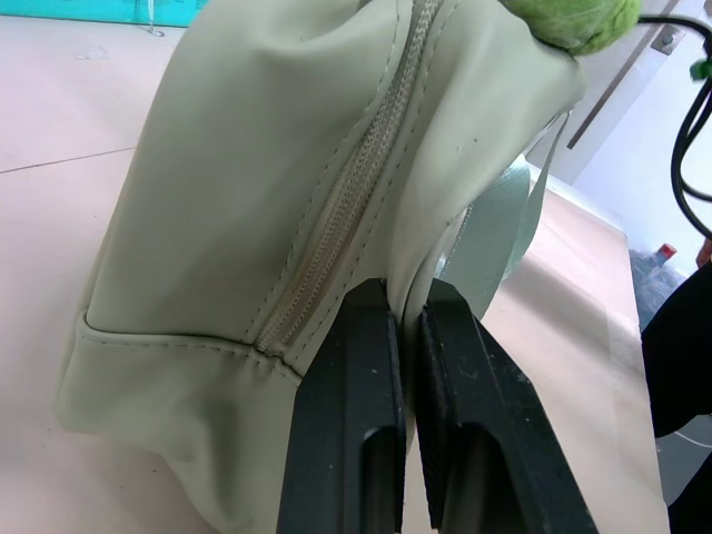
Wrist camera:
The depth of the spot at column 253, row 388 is 112 mm.
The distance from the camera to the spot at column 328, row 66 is 85 mm.
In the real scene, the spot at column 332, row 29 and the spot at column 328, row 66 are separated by 10 mm, point to point.
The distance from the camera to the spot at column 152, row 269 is 95 mm.
